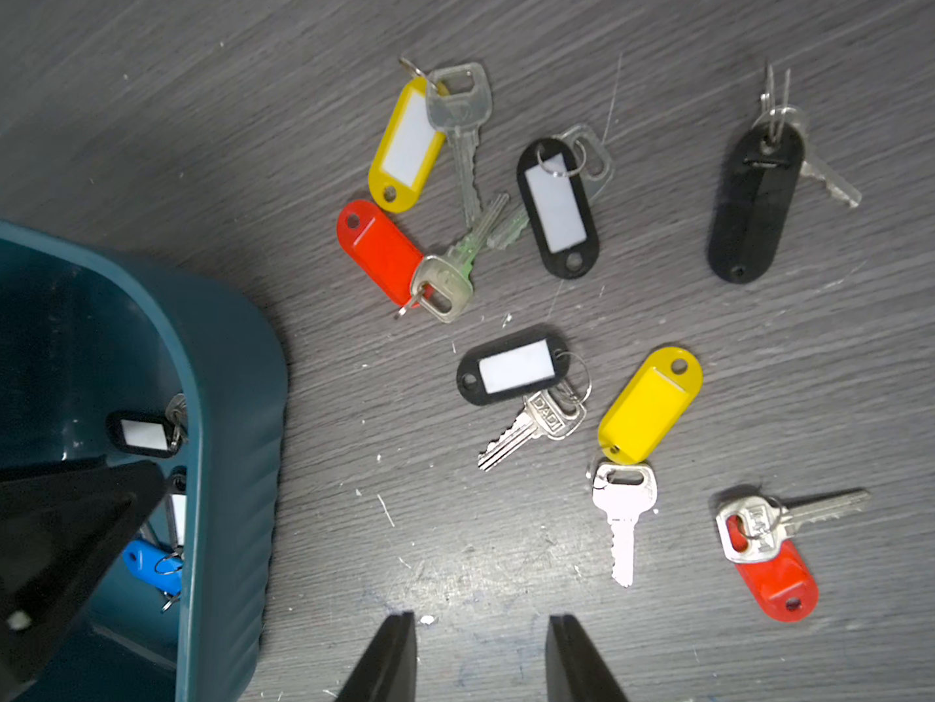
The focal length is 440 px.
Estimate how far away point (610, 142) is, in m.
0.162
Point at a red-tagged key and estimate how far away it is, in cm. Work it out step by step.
Position in the image: (383, 251)
Edge pixels: (343, 209), (411, 281)
Apparent size = √((411 - 343)² + (281 - 209)²) = 99 px
True size ≈ 4.1 cm
Depth = focal length · true size / apparent size = 440 · 4.1 / 99 = 18.2 cm
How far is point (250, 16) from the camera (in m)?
0.186
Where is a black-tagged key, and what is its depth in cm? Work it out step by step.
Position in the image: (553, 194)
Edge pixels: (528, 213), (588, 202)
Apparent size = √((588 - 528)² + (213 - 202)²) = 61 px
True size ≈ 2.3 cm
Depth = focal length · true size / apparent size = 440 · 2.3 / 61 = 16.6 cm
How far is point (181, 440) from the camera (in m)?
0.230
